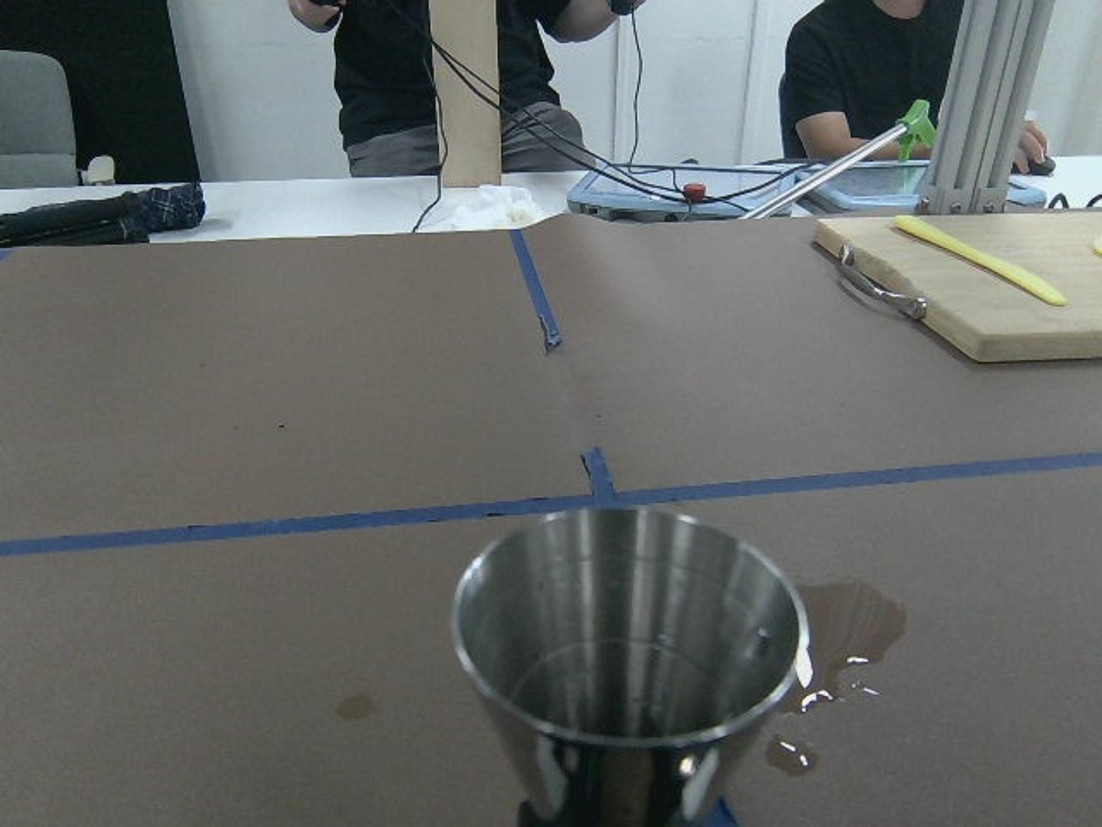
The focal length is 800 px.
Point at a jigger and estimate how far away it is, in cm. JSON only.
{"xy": [629, 638], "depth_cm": 15.1}
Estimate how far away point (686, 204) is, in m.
1.03
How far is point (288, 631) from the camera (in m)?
0.27
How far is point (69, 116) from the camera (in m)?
2.04
